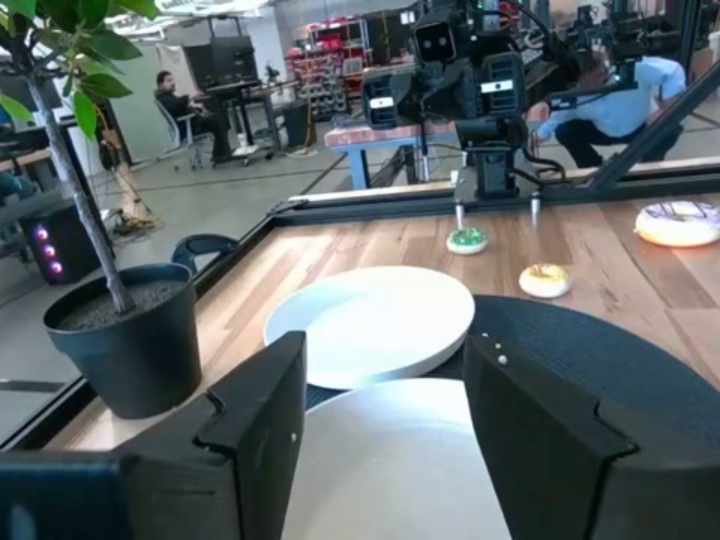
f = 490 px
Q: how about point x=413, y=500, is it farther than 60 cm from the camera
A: no
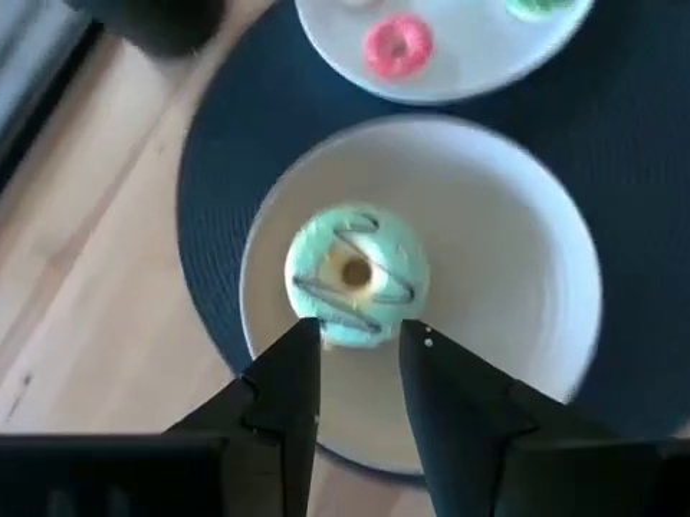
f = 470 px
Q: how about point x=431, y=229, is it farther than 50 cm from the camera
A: no
